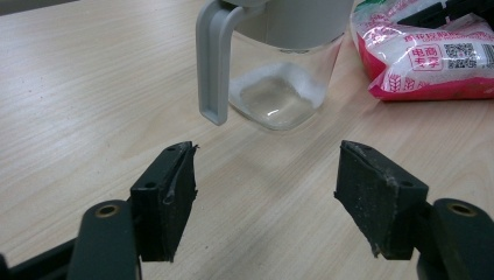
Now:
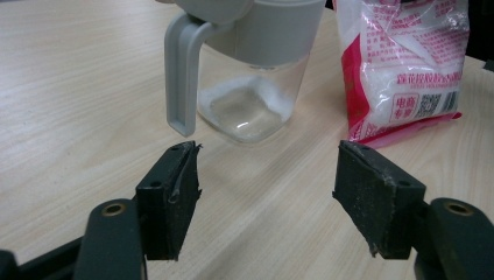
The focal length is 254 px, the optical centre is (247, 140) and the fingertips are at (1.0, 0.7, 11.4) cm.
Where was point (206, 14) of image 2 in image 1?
out of view
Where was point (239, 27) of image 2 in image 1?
[270, 9]
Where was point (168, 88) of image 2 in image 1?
[200, 78]
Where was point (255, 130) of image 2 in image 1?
[286, 117]
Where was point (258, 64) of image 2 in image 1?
[289, 48]
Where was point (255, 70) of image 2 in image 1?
[286, 54]
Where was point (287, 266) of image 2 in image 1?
[326, 254]
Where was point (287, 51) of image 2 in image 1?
[320, 33]
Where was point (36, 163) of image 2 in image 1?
[81, 155]
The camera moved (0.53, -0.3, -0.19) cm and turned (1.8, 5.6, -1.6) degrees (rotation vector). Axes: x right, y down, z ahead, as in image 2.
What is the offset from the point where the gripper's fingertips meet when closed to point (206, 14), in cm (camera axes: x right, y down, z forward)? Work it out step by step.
Same point in image 1: out of view, so can't triangulate
Estimated depth ≈ 12.7 cm
Right of the camera = (x - centre x) * depth / focal length = (206 - 247) * 12.7 / 254 = -2.0 cm
Down from the camera = (y - centre y) * depth / focal length = (14 - 140) * 12.7 / 254 = -6.3 cm
Offset = (right, down, depth) - fingertips = (-2.0, -6.3, 12.7) - (1.0, 0.7, 11.4) = (-3.0, -7.0, 1.3) cm
If I closed now, would that point be between the fingertips? no
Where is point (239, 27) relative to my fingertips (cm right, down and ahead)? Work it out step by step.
Same point in image 1: (270, 9)
Lens distortion: small
Without the rotation = (270, 9) rotated by (-1.8, -5.6, 1.6) degrees = (248, 20)
Parallax in x = 248 - 239 = 9 px, too small to triangulate
Estimated depth ≈ 14.0 cm
Right of the camera = (x - centre x) * depth / focal length = (239 - 247) * 14.0 / 254 = -0.4 cm
Down from the camera = (y - centre y) * depth / focal length = (27 - 140) * 14.0 / 254 = -6.2 cm
Offset = (right, down, depth) - fingertips = (-0.4, -6.2, 14.0) - (1.0, 0.7, 11.4) = (-1.4, -6.9, 2.6) cm
If I closed now, would that point be between the fingertips? no
